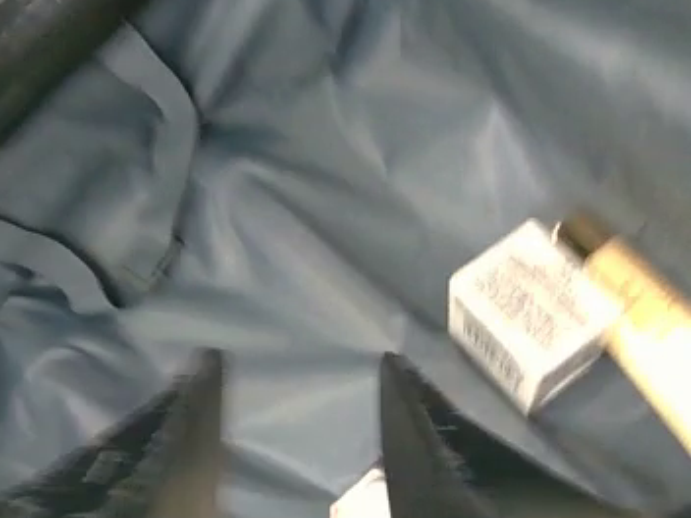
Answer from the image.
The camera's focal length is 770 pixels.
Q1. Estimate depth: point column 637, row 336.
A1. 335 millimetres.

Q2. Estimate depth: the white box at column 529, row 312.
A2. 317 millimetres.

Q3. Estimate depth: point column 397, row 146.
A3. 413 millimetres.

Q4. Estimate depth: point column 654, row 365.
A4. 338 millimetres.

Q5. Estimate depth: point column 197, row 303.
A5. 415 millimetres.

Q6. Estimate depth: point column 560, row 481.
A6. 85 millimetres.

